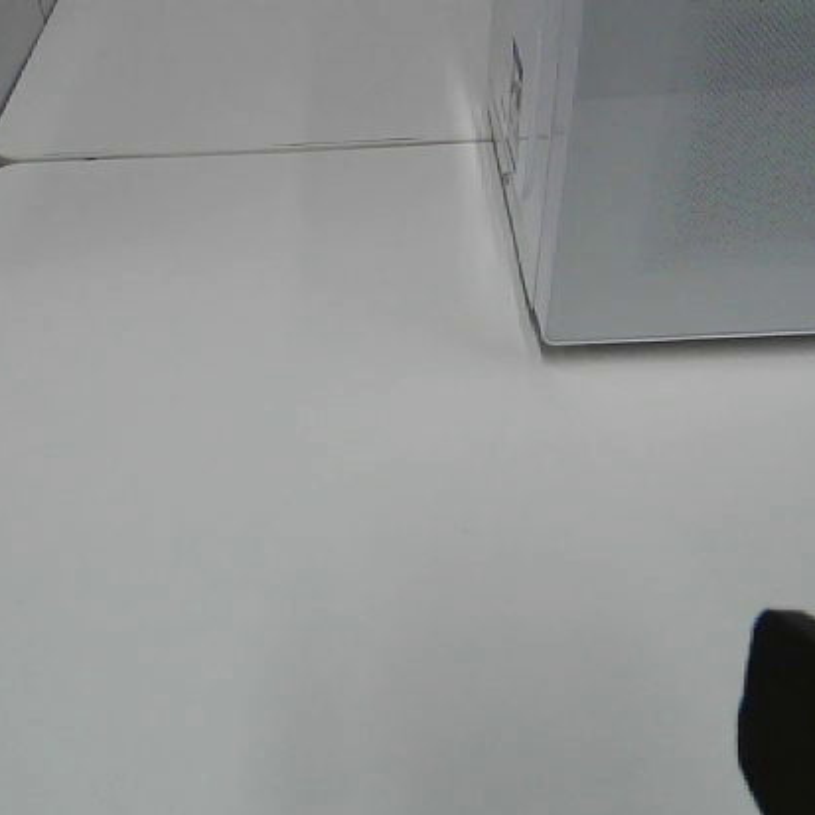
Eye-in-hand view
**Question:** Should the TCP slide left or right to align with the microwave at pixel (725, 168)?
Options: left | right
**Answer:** right

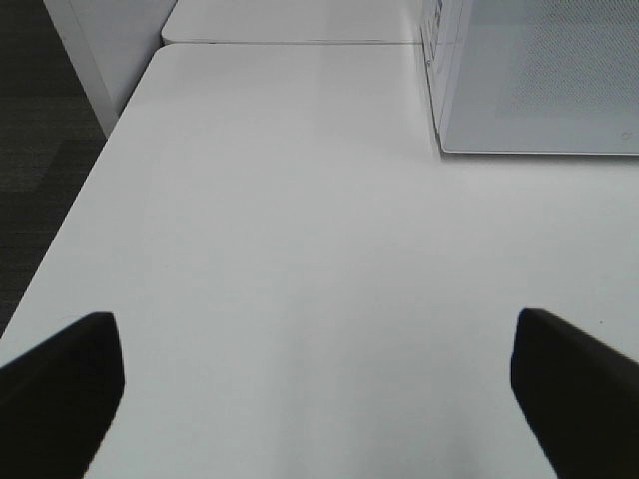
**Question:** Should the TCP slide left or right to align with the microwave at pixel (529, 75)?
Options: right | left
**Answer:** right

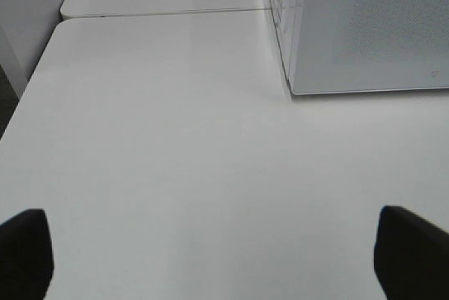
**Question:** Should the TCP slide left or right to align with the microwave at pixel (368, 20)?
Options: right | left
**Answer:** right

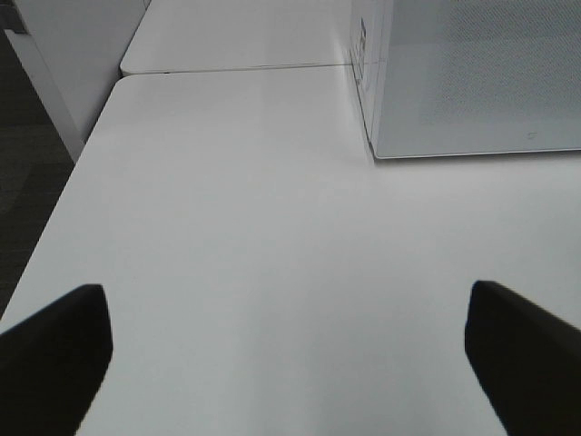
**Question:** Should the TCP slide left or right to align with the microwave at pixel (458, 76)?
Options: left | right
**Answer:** right

